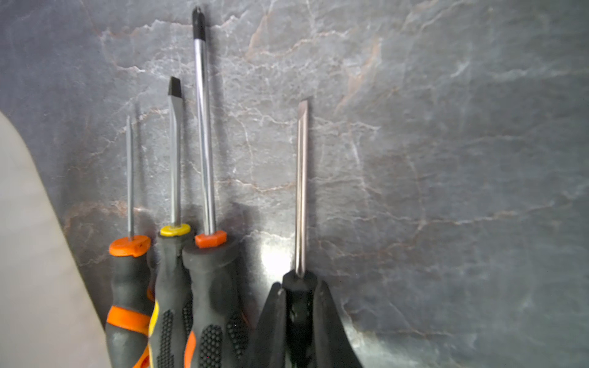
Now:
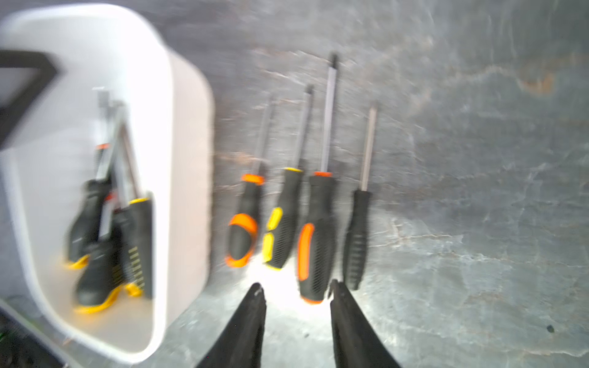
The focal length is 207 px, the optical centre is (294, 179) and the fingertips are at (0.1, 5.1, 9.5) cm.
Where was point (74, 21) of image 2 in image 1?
out of view
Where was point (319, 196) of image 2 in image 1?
[202, 285]
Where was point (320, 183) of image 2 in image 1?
[201, 263]
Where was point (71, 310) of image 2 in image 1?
out of view
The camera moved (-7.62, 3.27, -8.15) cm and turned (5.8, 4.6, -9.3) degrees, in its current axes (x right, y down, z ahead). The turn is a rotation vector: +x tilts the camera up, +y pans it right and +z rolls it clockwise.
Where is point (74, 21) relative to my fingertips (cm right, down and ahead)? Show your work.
In image 1: out of view, so can't triangulate
Depth by eye ≈ 14.5 cm
Right of the camera ≈ -15.6 cm
Down from the camera ≈ -10.4 cm
Offset = (right, down, depth) - fingertips = (-15.6, -10.4, 14.5) - (0.1, 5.1, 9.5) = (-15.7, -15.5, 5.0) cm
Between the fingers? no
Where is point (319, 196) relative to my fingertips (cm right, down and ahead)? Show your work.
In image 1: (202, 285)
Lens distortion: small
Corrected for the turn = (202, 285) rotated by (-5.8, -4.6, 9.3) degrees = (156, 299)
Shift in x = 156 - 319 = -163 px
Pixels from centre = 156 - 294 = -138 px
Depth = (focal length · move right - pixels from centre · move ahead) / shift = (207 · (-7.62) - (-138) · (-8.15)) / (-163) = (-1577.34 - 1124.7) / (-163) = -2702.04 / (-163) = 16.6 cm
Right of the camera ≈ 2.0 cm
Down from the camera ≈ 1.2 cm
Offset = (right, down, depth) - fingertips = (2.0, 1.2, 16.6) - (0.1, 5.1, 9.5) = (1.9, -3.9, 7.1) cm
Between the fingers? no
